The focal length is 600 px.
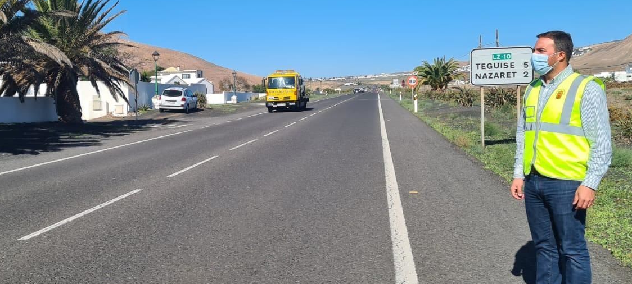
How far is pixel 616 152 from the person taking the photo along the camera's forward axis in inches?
469

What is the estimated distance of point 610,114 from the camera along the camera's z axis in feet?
63.2

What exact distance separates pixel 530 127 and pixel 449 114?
87.7 ft

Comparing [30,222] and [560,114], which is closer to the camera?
[560,114]

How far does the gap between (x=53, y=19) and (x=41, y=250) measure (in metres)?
21.4

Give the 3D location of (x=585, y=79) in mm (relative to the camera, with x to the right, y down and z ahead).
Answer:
(1753, -414, 4073)

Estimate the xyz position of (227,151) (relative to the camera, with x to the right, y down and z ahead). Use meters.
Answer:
(-2.26, 0.25, 15.07)

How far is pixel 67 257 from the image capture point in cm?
551

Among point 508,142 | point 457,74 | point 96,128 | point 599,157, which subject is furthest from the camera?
point 457,74

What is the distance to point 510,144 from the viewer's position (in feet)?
51.4

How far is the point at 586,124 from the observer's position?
4.01m

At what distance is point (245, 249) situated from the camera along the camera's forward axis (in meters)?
5.89

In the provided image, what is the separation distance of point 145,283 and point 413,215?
3.79 metres

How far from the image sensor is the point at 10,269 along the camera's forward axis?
16.8ft

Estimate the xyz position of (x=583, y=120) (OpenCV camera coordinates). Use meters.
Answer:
(1.72, -0.14, 4.01)

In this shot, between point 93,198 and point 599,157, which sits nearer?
point 599,157

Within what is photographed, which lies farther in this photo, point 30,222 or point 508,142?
point 508,142

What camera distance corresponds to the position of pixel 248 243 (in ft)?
20.1

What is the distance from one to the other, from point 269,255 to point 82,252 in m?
1.82

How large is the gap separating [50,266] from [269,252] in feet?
6.60

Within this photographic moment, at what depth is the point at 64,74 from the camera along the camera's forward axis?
25010 mm

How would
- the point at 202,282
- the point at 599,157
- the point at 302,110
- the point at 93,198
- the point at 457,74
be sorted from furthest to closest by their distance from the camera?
the point at 457,74, the point at 302,110, the point at 93,198, the point at 202,282, the point at 599,157

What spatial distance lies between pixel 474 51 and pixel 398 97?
62.1 meters
